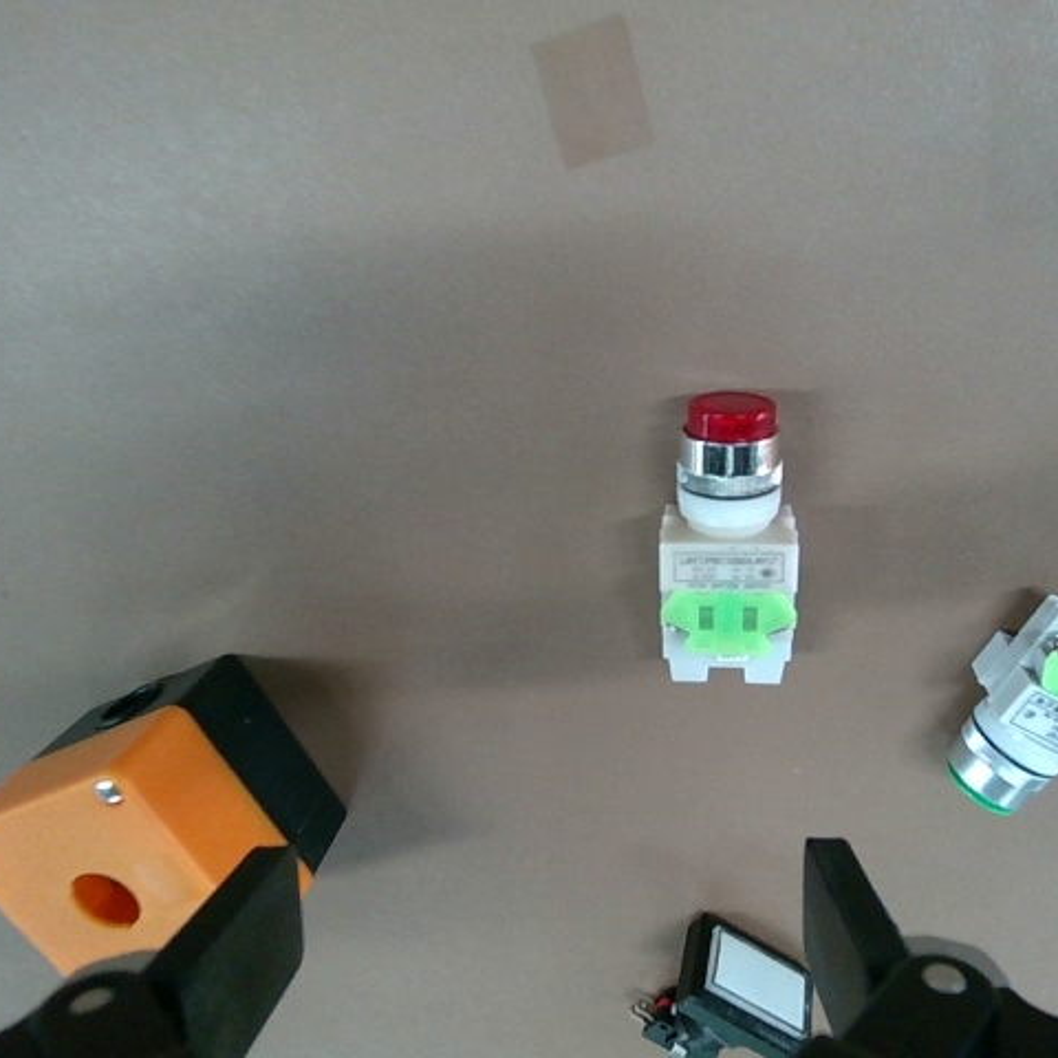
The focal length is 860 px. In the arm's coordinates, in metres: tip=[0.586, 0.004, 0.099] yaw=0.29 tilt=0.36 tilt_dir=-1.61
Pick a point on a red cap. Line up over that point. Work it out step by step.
Red cap: pixel (719, 417)
Spot straight below the gripper: (618, 593)
Error right in the picture ≈ 0.029 m
Error up in the picture ≈ 0.062 m
Picture right, in the arm's axes = (cos(yaw), sin(yaw)) = (cos(0.29), sin(0.29)) = (0.958, 0.286)
Picture up, in the arm's axes = (-sin(yaw), cos(yaw)) = (-0.286, 0.958)
Move = error right * picture right + error up * picture up = 0.029 * (0.958, 0.286) + 0.062 * (-0.286, 0.958) = (0.010, 0.068) m
New position = tip + move = (0.586, 0.004) + (0.010, 0.068) = (0.596, 0.072) m
Distance to move = sqrt(0.010^2 + 0.068^2) = 0.069 m
Lined up already (within 0.02 m)? 0.069 >= 0.02, so no
